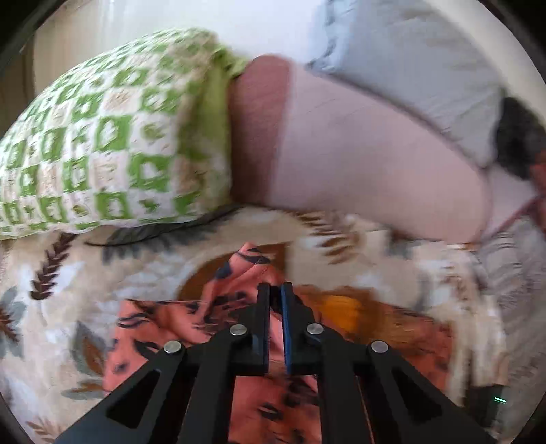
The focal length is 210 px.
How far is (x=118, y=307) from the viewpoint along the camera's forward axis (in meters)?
0.18

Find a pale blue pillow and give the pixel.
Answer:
[410, 55]

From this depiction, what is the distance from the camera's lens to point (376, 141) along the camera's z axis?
30.4cm

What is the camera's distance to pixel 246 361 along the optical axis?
6.4 centimetres

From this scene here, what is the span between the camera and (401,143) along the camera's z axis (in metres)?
0.31

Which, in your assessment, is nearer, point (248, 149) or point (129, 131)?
point (129, 131)

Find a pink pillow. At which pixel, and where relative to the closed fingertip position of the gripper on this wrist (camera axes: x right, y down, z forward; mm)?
(358, 150), offset (144, -175, 177)

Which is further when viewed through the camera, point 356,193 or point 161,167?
point 356,193

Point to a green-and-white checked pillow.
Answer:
(96, 143)

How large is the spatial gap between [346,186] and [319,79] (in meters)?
0.21

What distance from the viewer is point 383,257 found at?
31.5cm

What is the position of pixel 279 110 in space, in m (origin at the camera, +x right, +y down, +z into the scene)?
(0.012, -0.191, 0.281)

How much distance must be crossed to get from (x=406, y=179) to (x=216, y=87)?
0.39m

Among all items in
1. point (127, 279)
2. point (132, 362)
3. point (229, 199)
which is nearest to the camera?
point (132, 362)

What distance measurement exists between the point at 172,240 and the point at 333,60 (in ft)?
1.41

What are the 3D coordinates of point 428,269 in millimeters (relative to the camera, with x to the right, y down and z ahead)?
(305, 67, 321)

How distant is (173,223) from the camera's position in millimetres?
256

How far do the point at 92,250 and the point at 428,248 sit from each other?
0.60 metres

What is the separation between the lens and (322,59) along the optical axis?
0.30 meters

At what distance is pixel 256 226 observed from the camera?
0.983ft
